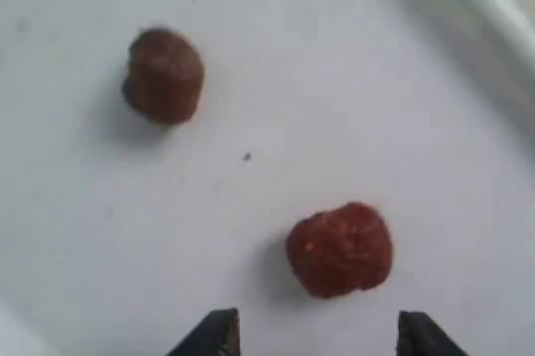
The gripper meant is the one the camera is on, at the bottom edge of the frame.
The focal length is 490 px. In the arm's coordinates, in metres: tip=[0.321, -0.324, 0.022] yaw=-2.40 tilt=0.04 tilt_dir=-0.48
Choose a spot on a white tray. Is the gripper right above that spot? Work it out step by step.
White tray: pixel (137, 231)
Where the gripper would land: (323, 308)
Offset right in the image ≈ -0.057 m
Offset up in the image ≈ 0.017 m
Image right, in the arm's axes = (cos(yaw), sin(yaw)) = (cos(-2.40), sin(-2.40)) = (-0.737, -0.675)
Image up, in the arm's axes = (-sin(yaw), cos(yaw)) = (0.675, -0.737)
Move = offset right × image right + offset up × image up = -0.057 × (-0.737, -0.675) + 0.017 × (0.675, -0.737) = (0.053, 0.026) m
Target = tip + move = (0.321, -0.324) + (0.053, 0.026) = (0.374, -0.298) m
Length of the move = √(0.053² + 0.026²) = 0.059 m
Lined up (within 0.02 m)? 0.059 ≥ 0.02, so no
